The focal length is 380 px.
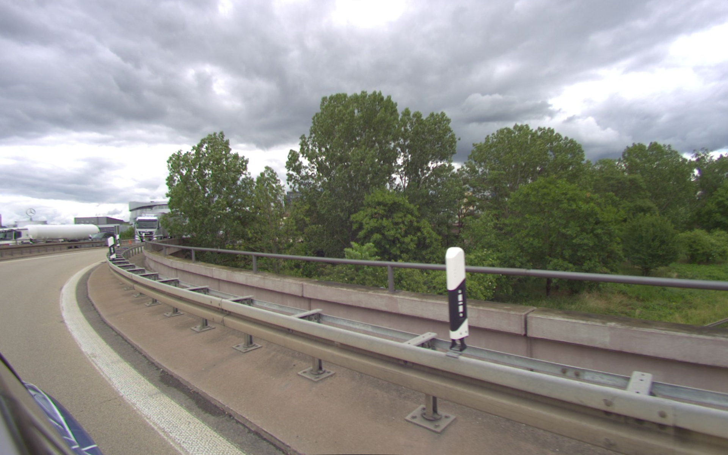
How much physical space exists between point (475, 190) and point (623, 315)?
93.2ft

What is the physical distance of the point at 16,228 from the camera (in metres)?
41.6

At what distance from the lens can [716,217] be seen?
68.4 meters

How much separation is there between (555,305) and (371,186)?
21677mm

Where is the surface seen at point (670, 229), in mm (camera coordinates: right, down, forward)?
(37376, 403, 45233)

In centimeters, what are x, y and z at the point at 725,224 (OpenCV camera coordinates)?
(6556, -31, 6765)

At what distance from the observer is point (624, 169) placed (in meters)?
68.9

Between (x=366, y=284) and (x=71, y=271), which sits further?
(x=366, y=284)

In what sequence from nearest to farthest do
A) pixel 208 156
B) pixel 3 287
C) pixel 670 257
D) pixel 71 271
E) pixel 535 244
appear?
1. pixel 3 287
2. pixel 71 271
3. pixel 535 244
4. pixel 208 156
5. pixel 670 257

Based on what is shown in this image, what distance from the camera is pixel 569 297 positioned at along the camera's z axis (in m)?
39.3

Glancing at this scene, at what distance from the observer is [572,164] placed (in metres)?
55.3

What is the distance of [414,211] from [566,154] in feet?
110

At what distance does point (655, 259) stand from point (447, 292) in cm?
3286

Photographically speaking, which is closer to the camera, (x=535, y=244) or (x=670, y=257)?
(x=535, y=244)

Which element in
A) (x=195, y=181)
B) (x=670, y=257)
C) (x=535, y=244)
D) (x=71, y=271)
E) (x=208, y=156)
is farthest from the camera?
(x=670, y=257)

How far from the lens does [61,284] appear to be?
35.1ft

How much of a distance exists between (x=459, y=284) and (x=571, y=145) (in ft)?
122

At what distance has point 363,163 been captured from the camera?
3913 centimetres

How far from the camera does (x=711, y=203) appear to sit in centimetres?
6934

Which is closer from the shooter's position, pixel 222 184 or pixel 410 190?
pixel 222 184

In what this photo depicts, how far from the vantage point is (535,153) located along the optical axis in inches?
2086

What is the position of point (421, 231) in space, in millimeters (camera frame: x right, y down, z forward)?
(5875, 447, 35360)

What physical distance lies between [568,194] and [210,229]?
3319cm
